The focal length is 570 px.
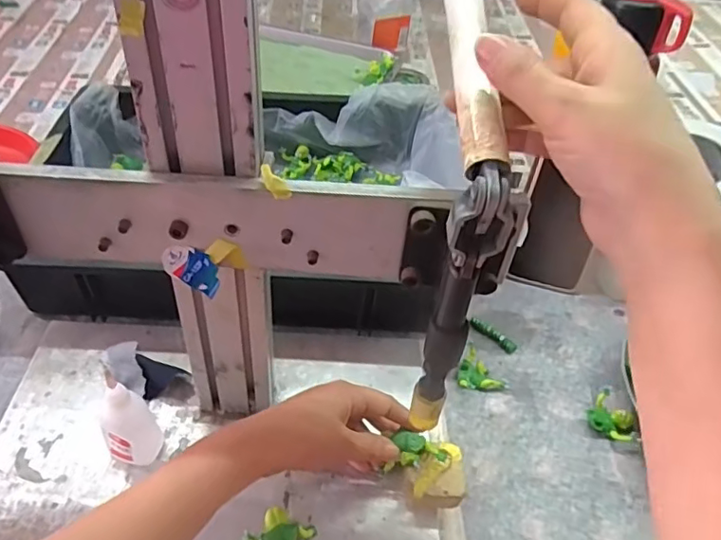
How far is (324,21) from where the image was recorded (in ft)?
3.366

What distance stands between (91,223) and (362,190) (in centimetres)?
15.3

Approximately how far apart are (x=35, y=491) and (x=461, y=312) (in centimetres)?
33.9

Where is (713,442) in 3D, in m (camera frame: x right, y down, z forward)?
(0.124, 0.061, 0.210)

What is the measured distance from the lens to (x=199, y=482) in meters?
0.323

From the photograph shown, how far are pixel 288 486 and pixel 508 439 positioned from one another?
18.8 centimetres

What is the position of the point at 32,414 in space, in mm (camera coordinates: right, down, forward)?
(-268, 119, 445)

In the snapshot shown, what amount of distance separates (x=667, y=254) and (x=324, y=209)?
162 millimetres

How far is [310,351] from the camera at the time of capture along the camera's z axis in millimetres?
509

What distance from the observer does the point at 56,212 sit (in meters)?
0.303

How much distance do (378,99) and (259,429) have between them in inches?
17.33

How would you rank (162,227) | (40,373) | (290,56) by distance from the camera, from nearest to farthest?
(162,227) → (40,373) → (290,56)

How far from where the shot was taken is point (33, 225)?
0.308 meters

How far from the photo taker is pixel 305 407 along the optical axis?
0.377m

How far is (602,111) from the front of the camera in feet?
0.714

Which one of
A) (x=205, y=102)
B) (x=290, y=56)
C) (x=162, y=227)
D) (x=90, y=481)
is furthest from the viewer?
(x=290, y=56)

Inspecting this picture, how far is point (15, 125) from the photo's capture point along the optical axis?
29.28 inches

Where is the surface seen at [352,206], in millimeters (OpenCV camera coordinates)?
(-5, -35, 306)

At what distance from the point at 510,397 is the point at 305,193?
0.305 meters

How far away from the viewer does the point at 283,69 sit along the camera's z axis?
0.845 metres

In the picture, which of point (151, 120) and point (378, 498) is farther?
point (378, 498)

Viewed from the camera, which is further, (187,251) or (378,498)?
(378,498)

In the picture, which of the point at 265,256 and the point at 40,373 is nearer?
the point at 265,256
